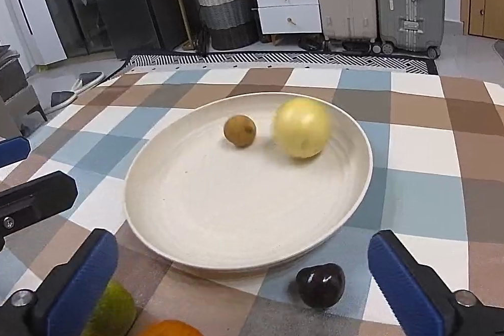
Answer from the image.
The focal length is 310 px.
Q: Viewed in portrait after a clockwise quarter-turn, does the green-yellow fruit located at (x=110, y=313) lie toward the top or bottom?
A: Top.
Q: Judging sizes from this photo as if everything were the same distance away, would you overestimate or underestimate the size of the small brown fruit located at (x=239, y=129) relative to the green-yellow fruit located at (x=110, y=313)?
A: Underestimate.
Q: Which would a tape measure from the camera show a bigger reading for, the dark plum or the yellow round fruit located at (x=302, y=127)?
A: The yellow round fruit.
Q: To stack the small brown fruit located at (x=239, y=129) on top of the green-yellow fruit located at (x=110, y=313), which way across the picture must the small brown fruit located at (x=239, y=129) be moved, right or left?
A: Left.
